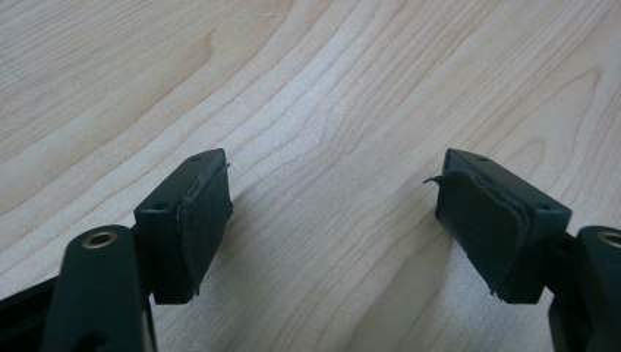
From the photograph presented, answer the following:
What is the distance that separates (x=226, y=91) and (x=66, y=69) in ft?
0.232

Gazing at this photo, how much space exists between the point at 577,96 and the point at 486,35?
4.4 cm

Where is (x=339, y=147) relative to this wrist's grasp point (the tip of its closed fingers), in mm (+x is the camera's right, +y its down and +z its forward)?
(1, -13, 6)

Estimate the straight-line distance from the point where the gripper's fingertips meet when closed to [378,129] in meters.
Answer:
0.027

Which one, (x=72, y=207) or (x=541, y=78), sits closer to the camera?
(x=72, y=207)

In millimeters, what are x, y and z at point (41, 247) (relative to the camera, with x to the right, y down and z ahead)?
(-87, 23, 102)

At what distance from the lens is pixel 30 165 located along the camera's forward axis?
0.115m

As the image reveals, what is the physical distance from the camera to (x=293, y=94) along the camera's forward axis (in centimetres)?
12.8

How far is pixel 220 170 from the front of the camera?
8.7 centimetres

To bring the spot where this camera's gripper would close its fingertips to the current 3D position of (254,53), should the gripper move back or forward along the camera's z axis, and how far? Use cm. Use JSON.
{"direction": "forward", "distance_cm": 2.6}

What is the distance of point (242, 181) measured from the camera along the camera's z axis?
0.112 m

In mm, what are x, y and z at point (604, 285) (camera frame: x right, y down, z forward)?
(48, 18, 51)

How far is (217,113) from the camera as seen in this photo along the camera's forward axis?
124 mm

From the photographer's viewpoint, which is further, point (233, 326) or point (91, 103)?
point (91, 103)

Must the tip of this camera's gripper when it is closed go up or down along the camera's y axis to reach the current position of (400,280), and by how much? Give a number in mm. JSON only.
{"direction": "down", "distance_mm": 30}

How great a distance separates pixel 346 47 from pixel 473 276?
0.103m

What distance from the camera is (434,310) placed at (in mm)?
94

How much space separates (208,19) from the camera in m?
0.146

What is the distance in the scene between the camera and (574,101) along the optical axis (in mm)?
126

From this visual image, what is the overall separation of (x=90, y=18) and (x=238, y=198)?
0.391ft

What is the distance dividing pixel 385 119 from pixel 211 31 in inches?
3.47

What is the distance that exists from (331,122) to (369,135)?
1.5 centimetres

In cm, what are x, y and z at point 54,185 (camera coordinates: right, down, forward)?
(-9.0, 0.3, 11.1)

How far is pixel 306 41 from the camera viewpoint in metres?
0.140

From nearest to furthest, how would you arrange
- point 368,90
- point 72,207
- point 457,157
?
point 457,157, point 72,207, point 368,90

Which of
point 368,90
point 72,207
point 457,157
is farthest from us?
point 368,90

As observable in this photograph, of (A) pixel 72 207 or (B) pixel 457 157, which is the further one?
(A) pixel 72 207
